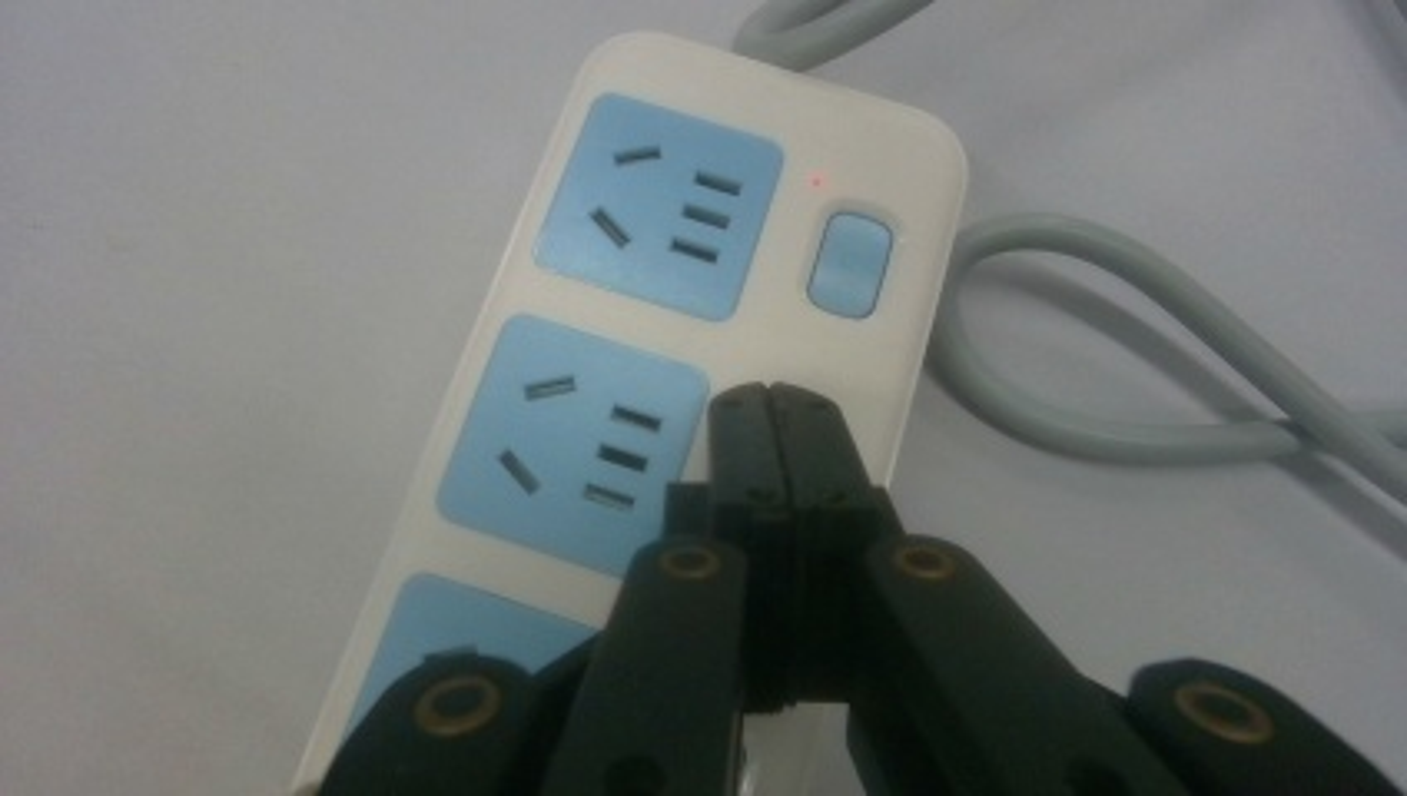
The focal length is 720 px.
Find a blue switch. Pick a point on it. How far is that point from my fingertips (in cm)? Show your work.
Where the fingertips would meet: at (759, 439), depth ≈ 11.2 cm
Blue switch: at (851, 260), depth ≈ 11.9 cm
Ahead = object depth - fingertip depth = 11.9 - 11.2 = 0.7 cm
Right of the fingertips ≈ 1.6 cm
Down from the fingertips ≈ -2.9 cm
Straight-line distance = √(ahead² + right² + down²) = √(0.7² + 1.6² + (-2.9)²) = 3.4 cm
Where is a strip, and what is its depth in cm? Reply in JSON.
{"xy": [867, 366], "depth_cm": 11.6}
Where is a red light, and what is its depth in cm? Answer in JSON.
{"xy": [814, 180], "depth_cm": 12.2}
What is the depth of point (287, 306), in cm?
14.5
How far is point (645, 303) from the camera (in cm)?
11.6
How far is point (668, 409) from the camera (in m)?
0.113
